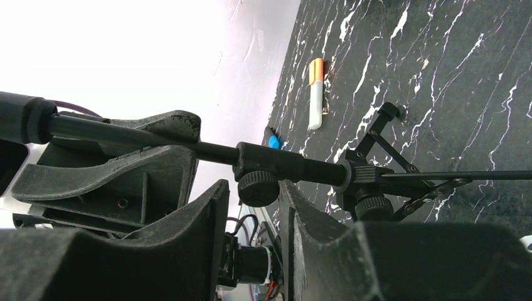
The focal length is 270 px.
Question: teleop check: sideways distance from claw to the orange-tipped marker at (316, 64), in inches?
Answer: 3.6 in to the right.

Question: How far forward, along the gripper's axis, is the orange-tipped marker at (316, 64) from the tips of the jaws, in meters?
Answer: Roughly 0.305 m ahead of the tips.

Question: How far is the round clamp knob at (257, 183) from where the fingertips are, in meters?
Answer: 0.013 m, roughly.

